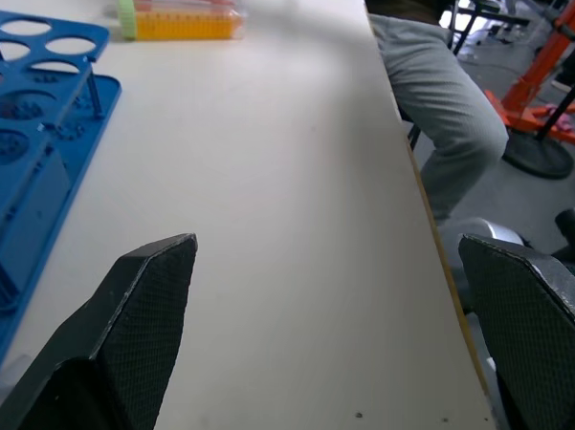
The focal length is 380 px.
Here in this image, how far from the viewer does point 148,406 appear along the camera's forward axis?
7.0 cm

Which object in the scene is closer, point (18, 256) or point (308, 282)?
point (18, 256)

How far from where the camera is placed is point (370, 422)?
0.151m

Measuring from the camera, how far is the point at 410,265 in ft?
0.690

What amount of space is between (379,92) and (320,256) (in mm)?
205

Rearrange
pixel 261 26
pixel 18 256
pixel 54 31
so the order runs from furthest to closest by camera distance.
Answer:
1. pixel 261 26
2. pixel 54 31
3. pixel 18 256

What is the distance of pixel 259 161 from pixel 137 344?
0.196m

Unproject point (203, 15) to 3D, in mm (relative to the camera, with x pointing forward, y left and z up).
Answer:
(348, 78, 186)

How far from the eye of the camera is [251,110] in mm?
293

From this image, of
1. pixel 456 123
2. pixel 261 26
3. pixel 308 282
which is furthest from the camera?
pixel 456 123

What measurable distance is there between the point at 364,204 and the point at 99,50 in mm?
192

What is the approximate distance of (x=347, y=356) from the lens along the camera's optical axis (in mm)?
168

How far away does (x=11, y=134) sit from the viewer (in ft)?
0.575

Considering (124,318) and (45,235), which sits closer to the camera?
(124,318)

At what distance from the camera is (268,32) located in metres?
0.399

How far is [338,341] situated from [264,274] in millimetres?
49

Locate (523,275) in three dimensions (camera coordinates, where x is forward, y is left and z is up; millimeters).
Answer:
(71, -45, -12)

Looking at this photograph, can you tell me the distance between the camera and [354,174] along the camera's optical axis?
0.848 ft

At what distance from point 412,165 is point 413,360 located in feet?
0.492

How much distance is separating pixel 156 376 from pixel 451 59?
101.1 centimetres

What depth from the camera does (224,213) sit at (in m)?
0.217

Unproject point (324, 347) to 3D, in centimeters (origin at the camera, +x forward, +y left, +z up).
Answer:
(17.0, -1.7, -6.0)

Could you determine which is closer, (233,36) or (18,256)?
(18,256)
